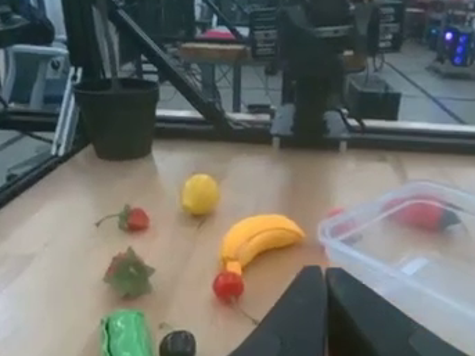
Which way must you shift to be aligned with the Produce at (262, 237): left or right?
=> Left.
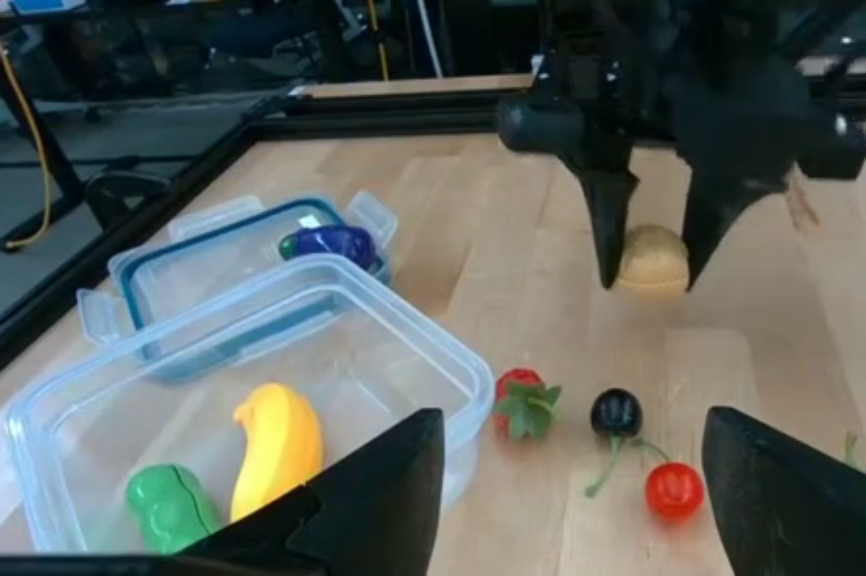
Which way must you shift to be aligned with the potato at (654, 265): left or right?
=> Right.
